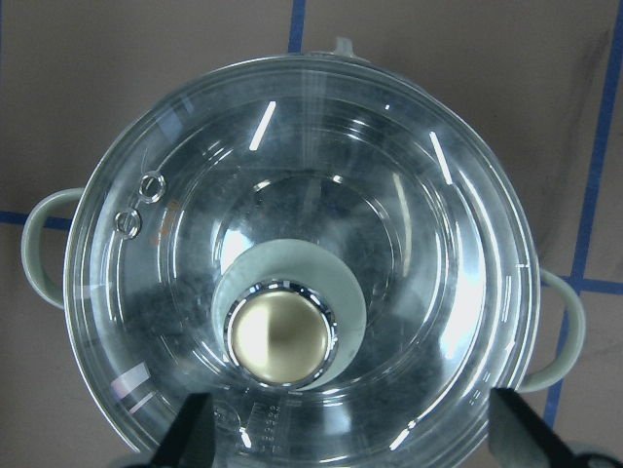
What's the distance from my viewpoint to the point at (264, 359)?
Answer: about 170 mm
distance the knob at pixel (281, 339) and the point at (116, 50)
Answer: about 295 mm
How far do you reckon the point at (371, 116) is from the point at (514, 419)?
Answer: about 160 mm
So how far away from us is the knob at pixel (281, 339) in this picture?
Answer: about 169 mm
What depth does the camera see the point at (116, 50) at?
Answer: about 350 mm
